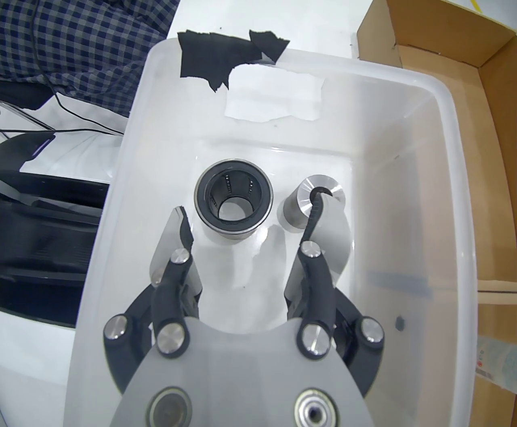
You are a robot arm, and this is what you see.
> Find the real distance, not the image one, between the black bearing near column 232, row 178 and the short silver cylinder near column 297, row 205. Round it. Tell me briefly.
About 5 centimetres.
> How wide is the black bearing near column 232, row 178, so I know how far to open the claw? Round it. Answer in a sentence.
It's about 5 centimetres across.
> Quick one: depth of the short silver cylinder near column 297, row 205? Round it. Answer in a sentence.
The camera is 15 centimetres from the short silver cylinder near column 297, row 205.
